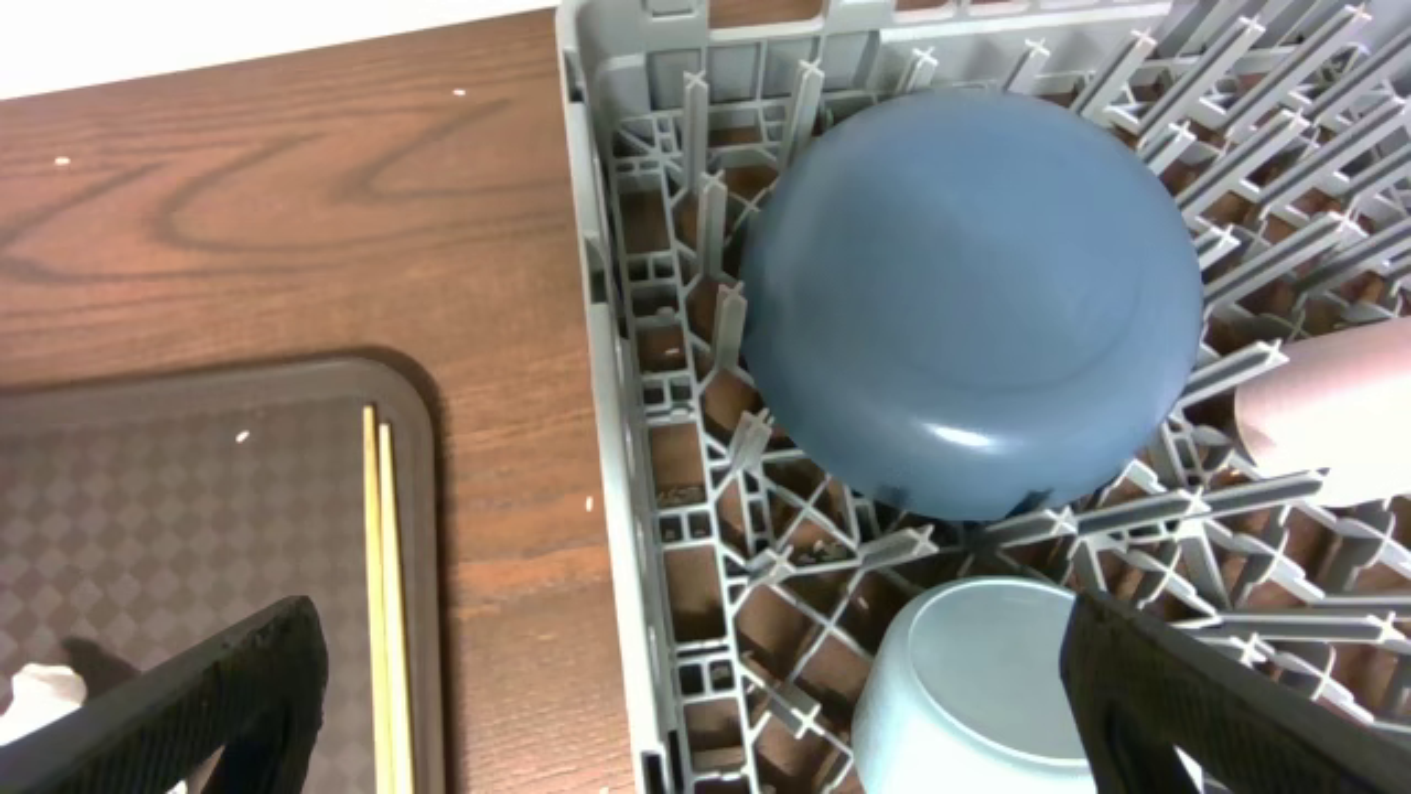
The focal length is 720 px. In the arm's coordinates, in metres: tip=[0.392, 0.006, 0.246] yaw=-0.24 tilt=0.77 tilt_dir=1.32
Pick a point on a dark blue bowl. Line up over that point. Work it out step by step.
Dark blue bowl: at (973, 274)
Going straight down, the gripper lands at: (695, 652)
Error right in the picture ≈ 0.109 m
Error up in the picture ≈ 0.140 m
Picture right, in the arm's axes = (cos(yaw), sin(yaw)) = (cos(-0.24), sin(-0.24)) = (0.971, -0.238)
Picture up, in the arm's axes = (-sin(yaw), cos(yaw)) = (0.238, 0.971)
Move = error right · picture right + error up · picture up = 0.109 · (0.971, -0.238) + 0.140 · (0.238, 0.971) = (0.139, 0.110) m
Target = tip + move = (0.392, 0.006) + (0.139, 0.110) = (0.531, 0.116) m
Length of the move = √(0.139² + 0.110²) = 0.177 m
Lined up before the move (within 0.02 m)? 0.177 ≥ 0.02, so no
